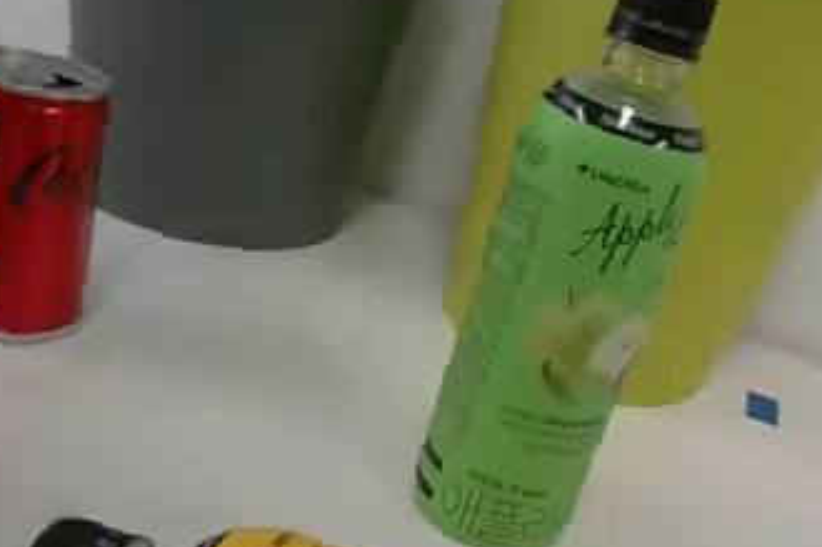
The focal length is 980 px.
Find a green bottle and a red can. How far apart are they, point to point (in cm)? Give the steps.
Green bottle: at (595, 206), depth ≈ 30.4 cm
Red can: at (23, 168), depth ≈ 35.7 cm
Offset across the image ≈ 20.6 cm
Depth offset = 35.7 - 30.4 = 5.3 cm
Distance = √(offset across the image² + depth offset²) = √(20.6² + 5.3²) = 21.3 cm
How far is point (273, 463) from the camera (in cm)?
37.7
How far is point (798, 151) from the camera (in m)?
0.458
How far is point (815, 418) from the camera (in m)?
0.578
